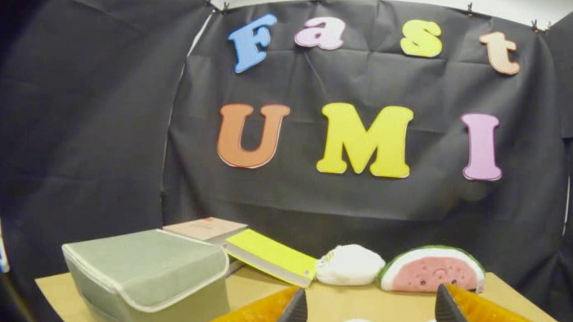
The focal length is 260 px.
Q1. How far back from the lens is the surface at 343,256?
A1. ~25.5 in

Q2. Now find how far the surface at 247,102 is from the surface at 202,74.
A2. ~13.5 in

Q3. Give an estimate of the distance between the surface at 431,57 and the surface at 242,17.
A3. ~40.6 in

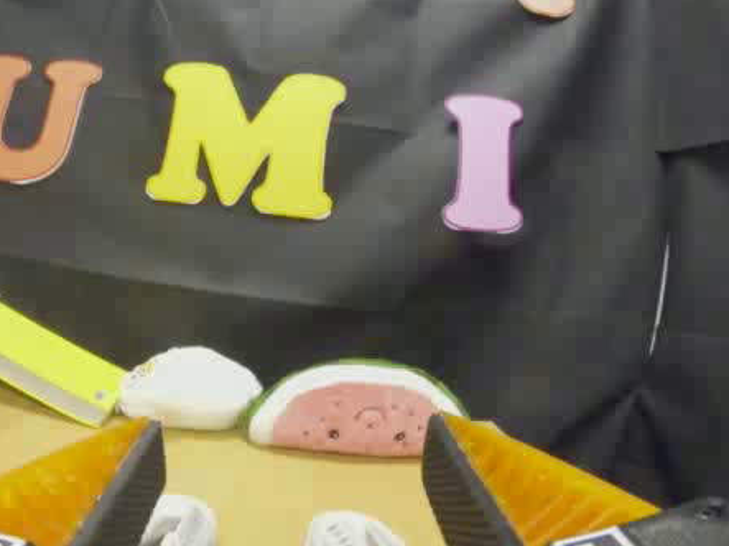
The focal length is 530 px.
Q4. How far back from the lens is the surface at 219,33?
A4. ~36.2 in

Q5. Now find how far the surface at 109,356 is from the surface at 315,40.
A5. ~32.2 in

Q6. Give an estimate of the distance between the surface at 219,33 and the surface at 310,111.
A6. ~10.3 in

